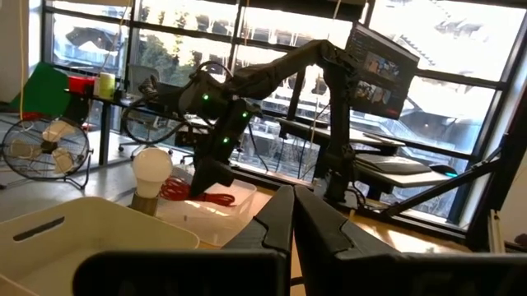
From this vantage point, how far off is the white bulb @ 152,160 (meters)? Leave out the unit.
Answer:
0.407
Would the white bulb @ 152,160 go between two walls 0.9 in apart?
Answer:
no
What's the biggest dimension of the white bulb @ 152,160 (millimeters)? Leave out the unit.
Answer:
79
